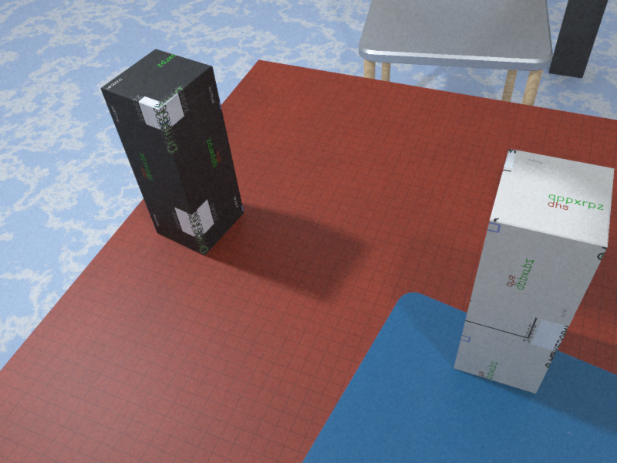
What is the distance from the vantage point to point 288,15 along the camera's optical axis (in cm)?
242.9

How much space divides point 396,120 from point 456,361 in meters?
0.356

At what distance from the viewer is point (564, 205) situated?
0.363 m

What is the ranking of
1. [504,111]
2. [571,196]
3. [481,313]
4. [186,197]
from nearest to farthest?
[571,196], [481,313], [186,197], [504,111]

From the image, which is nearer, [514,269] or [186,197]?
[514,269]

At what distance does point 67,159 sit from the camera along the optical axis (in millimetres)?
1875

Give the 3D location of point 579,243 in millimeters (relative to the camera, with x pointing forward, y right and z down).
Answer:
(346, 163, 7)

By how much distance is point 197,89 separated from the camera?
0.499m

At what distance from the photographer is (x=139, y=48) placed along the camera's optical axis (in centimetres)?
232.6

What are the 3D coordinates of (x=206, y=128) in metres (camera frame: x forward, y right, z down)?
(0.530, -0.094, -0.095)

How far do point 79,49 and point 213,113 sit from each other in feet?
6.932

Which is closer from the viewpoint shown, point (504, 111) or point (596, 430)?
point (596, 430)

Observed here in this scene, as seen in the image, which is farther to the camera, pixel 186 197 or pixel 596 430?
pixel 186 197

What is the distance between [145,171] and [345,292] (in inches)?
8.90

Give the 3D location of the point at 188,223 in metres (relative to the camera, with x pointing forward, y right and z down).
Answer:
(0.575, -0.120, -0.008)

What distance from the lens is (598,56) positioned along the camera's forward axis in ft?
6.781

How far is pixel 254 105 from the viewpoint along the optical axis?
0.783 metres

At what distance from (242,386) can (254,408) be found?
0.078 ft

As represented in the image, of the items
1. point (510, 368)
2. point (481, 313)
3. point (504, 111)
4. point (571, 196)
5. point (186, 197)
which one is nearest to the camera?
point (571, 196)

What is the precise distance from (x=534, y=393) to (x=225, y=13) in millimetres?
2334

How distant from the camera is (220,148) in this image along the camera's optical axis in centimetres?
56.1

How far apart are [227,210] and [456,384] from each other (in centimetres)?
29.0

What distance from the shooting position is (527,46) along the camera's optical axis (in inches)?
51.33
